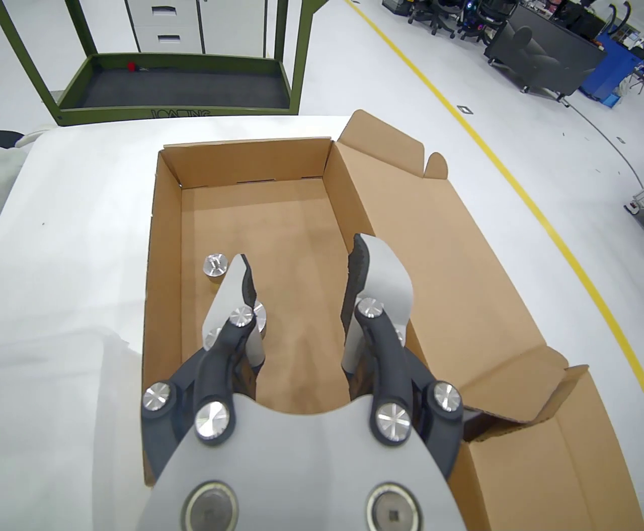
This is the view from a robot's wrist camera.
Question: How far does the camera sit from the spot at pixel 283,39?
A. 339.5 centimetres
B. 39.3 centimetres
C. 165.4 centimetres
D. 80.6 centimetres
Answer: D.

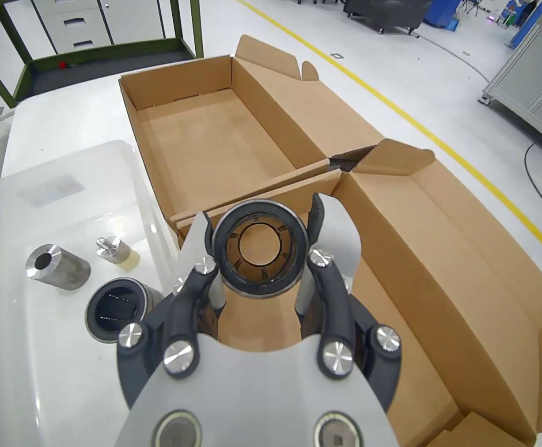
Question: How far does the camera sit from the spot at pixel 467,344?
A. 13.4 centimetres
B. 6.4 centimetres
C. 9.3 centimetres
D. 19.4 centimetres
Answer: D.

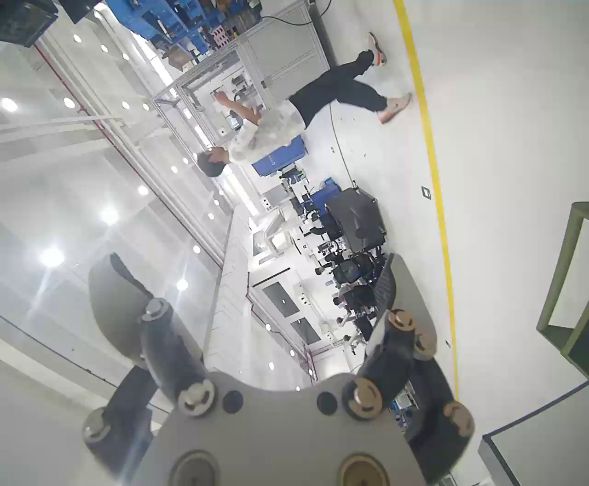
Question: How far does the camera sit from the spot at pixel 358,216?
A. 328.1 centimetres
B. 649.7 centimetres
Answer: A.

